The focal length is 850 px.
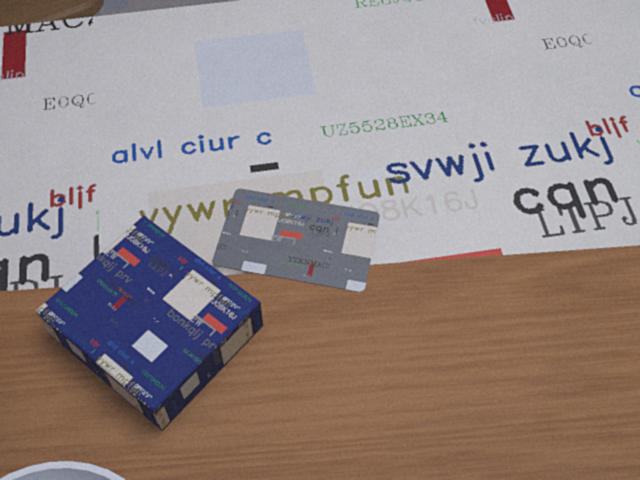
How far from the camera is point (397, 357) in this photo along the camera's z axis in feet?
1.442

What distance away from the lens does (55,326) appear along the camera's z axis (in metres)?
0.418

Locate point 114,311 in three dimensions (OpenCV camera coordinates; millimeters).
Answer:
(-102, 36, 423)

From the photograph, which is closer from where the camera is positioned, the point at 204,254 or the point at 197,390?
the point at 197,390

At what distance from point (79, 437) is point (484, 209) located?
0.832ft

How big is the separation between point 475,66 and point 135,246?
0.255 meters

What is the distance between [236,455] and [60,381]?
0.326 feet

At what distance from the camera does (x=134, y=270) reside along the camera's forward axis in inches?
17.15

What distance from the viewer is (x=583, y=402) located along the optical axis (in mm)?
426

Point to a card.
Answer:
[297,239]

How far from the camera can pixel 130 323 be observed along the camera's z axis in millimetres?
419

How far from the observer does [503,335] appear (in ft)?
1.465

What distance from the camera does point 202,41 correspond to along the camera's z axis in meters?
0.567

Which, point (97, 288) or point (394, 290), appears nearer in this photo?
point (97, 288)

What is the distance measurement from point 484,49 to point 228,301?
0.260 meters

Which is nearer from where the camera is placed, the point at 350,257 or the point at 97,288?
the point at 97,288

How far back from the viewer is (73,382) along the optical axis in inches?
17.01

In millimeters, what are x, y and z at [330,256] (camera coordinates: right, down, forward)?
(6, 9, 472)
